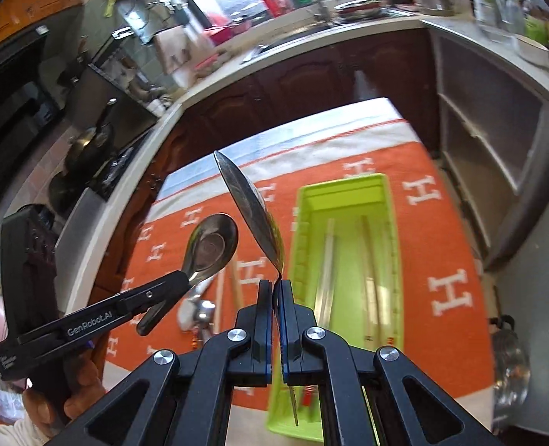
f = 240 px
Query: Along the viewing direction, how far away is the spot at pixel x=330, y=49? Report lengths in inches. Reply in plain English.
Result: The camera sees the spot at pixel x=330, y=49 at a depth of 27.2 in.
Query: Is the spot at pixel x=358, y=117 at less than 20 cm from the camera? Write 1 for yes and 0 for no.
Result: 0
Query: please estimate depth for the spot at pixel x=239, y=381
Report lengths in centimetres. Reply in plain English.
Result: Looking through the camera, the spot at pixel x=239, y=381 is about 6.5 cm away.
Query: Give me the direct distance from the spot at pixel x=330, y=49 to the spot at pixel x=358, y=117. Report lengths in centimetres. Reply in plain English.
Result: The distance separating the spot at pixel x=330, y=49 and the spot at pixel x=358, y=117 is roughly 49.4 cm.
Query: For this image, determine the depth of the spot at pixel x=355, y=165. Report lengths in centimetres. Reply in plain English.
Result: The distance from the camera to the spot at pixel x=355, y=165 is 36.6 cm.
